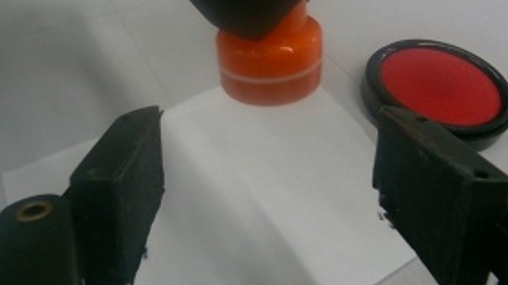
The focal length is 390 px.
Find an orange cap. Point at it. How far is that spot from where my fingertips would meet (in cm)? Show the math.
Where the fingertips would meet: at (265, 136), depth ≈ 11.2 cm
Orange cap: at (270, 67), depth ≈ 8.5 cm
Ahead = object depth - fingertip depth = 8.5 - 11.2 = -2.7 cm
Right of the fingertips ≈ -0.1 cm
Down from the fingertips ≈ -1.6 cm
Total distance = sqrt(ahead^2 + right^2 + down^2) = sqrt((-2.7)^2 + (-0.1)^2 + (-1.6)^2) = 3.1 cm
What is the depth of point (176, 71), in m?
0.207
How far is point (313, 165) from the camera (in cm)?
16.8
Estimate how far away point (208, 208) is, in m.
0.153
